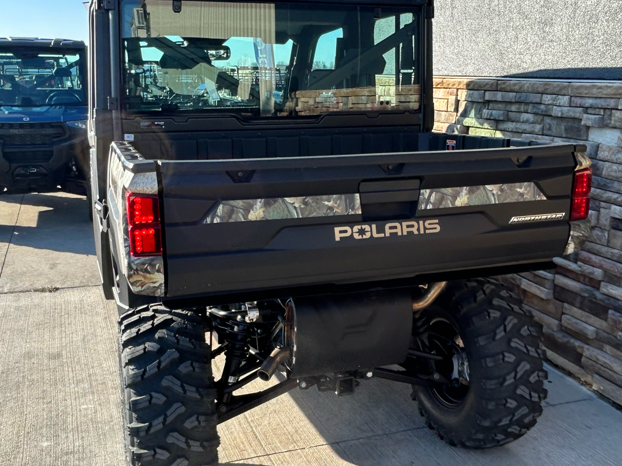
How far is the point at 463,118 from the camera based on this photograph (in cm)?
518

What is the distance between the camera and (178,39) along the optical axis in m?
3.56

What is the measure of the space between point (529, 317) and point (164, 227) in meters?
1.96

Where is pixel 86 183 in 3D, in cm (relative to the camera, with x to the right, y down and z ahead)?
(-269, -59, 761)

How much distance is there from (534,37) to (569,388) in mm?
2709

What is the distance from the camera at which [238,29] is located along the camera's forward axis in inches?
144

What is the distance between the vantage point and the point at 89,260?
6.49 m

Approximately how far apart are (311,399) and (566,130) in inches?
92.7

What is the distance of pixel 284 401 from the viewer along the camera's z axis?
3.89 meters

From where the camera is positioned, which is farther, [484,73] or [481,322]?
[484,73]

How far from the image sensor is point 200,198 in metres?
2.33

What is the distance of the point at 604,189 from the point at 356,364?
80.6 inches

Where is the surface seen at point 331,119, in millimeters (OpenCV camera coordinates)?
(125, -687, 3896)

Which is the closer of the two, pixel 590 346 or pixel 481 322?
pixel 481 322

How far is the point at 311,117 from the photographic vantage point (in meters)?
3.86

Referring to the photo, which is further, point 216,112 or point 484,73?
point 484,73

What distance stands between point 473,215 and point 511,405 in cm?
105

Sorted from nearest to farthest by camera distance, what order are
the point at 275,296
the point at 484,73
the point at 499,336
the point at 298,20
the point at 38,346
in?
the point at 275,296 → the point at 499,336 → the point at 298,20 → the point at 38,346 → the point at 484,73

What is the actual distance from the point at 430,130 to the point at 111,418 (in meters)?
2.62

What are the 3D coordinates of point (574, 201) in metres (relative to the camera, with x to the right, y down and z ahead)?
(1.20, -0.14, 2.96)

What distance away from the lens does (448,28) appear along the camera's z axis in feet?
20.7

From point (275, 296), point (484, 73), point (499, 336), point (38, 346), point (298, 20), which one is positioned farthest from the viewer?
point (484, 73)

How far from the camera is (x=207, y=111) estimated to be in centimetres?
367
